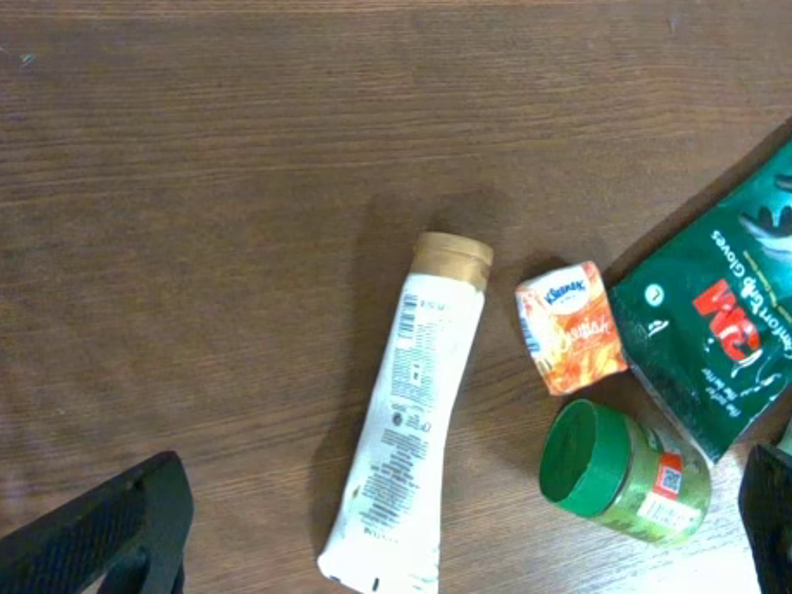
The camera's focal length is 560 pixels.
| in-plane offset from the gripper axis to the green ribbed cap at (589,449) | right 0.069 meters, down 0.151 meters |
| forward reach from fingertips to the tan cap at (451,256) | 0.226 meters |
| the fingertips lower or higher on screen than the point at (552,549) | higher |
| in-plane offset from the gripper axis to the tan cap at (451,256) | left 0.010 meters, down 0.055 meters |
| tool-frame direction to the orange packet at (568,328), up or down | down |
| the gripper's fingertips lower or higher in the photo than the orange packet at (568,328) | lower |
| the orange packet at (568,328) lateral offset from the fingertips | right 0.063 meters |
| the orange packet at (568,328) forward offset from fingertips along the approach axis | 0.234 meters |
